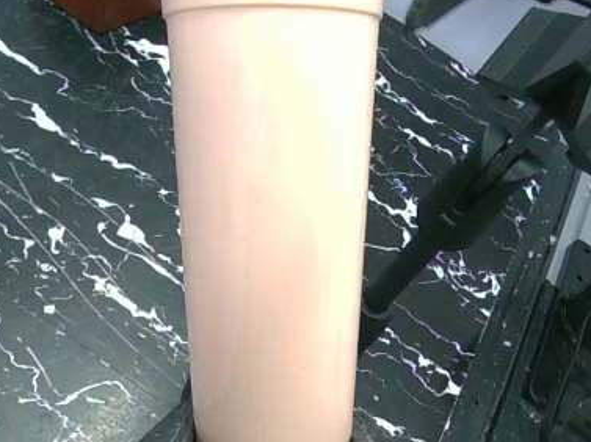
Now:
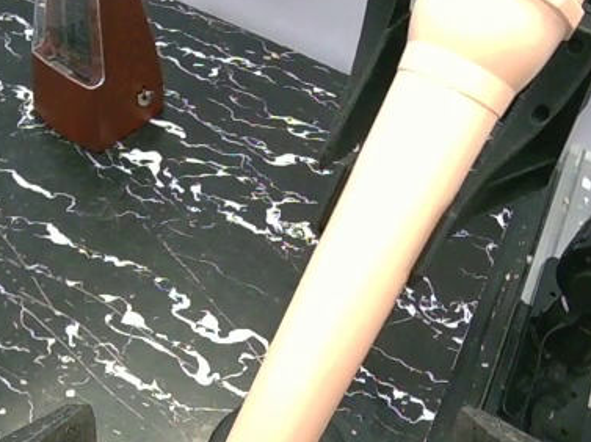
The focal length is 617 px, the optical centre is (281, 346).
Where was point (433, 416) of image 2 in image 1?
[458, 390]
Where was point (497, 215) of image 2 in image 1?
[527, 187]
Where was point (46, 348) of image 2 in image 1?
[21, 251]
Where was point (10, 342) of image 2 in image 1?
out of view
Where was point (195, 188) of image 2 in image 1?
hidden
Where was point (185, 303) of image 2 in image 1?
hidden
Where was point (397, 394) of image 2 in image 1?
[422, 361]
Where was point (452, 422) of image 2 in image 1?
[473, 400]
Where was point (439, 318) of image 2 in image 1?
[467, 286]
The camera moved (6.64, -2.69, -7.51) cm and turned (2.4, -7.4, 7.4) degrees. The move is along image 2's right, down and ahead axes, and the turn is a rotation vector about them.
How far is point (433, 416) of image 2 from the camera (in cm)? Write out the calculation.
Same point in image 1: (458, 390)
Lens distortion: small
Without the rotation = (458, 390) rotated by (-2.4, 7.4, -7.4) degrees = (555, 389)
Disparity in x = 555 - 433 = 122 px
Pixels from centre = 555 - 281 = 274 px
Depth = (focal length * move right - pixels from centre * move ahead) / disparity = (617 * 6.64 - 274 * (-7.51)) / 122 = (4096.88 - (-2057.74)) / 122 = 6154.62 / 122 = 50.4 cm
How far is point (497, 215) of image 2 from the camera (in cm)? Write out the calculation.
Same point in image 1: (527, 187)
Lens distortion: small
Without the rotation = (527, 187) rotated by (-2.4, 7.4, -7.4) degrees = (599, 169)
Disparity in x = 599 - 497 = 102 px
Pixels from centre = 599 - 281 = 318 px
Depth = (focal length * move right - pixels from centre * move ahead) / disparity = (617 * 6.64 - 318 * (-7.51)) / 102 = (4096.88 - (-2388.18)) / 102 = 6485.06 / 102 = 63.6 cm
